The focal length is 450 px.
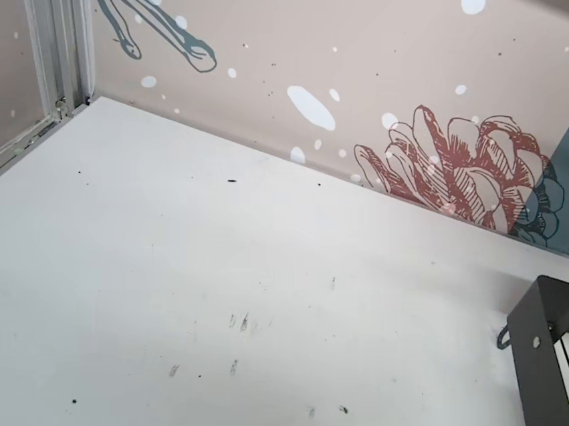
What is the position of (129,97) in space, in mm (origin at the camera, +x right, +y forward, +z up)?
(-176, 574, 126)

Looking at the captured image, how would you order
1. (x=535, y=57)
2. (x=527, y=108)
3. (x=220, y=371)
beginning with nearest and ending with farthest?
(x=220, y=371), (x=535, y=57), (x=527, y=108)

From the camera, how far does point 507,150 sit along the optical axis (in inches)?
19.21

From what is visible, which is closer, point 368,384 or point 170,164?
point 368,384

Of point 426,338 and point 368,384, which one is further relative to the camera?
point 426,338

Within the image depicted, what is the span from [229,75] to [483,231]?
0.334m

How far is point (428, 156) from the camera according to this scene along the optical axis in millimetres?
516

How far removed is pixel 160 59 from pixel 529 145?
0.427 m

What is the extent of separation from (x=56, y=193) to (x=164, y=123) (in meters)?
0.143

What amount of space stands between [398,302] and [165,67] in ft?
1.173

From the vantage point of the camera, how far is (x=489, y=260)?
1.524ft

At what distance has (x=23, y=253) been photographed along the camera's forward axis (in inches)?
14.68

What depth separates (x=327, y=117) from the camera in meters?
0.524

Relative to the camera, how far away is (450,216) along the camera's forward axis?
1.792ft

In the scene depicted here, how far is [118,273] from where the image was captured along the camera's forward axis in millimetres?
373

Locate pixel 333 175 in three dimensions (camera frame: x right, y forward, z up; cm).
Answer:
(6.0, 51.7, 3.9)

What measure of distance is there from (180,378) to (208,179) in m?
0.207

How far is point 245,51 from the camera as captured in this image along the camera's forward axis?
509mm

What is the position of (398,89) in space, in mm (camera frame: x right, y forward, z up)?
(127, 487, 126)

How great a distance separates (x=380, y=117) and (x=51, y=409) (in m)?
0.392

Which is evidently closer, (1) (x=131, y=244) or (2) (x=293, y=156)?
(1) (x=131, y=244)

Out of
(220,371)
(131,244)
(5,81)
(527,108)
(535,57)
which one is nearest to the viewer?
(220,371)

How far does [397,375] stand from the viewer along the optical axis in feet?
1.125
